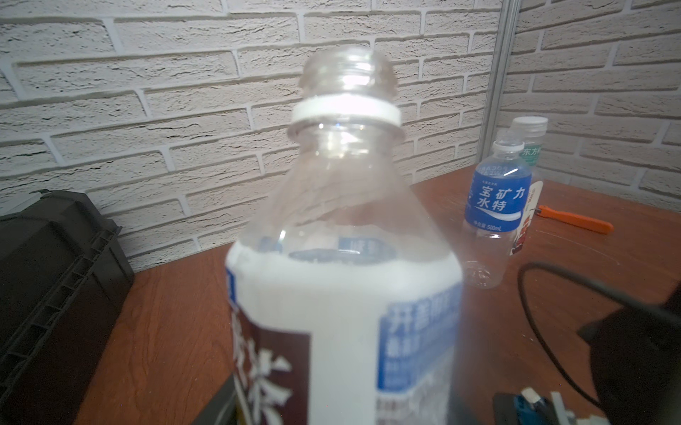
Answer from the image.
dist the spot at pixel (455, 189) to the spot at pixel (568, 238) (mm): 266
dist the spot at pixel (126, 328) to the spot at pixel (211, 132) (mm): 356
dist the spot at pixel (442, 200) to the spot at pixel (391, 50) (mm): 370
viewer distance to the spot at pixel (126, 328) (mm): 372
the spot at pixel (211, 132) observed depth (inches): 19
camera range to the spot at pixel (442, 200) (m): 0.61
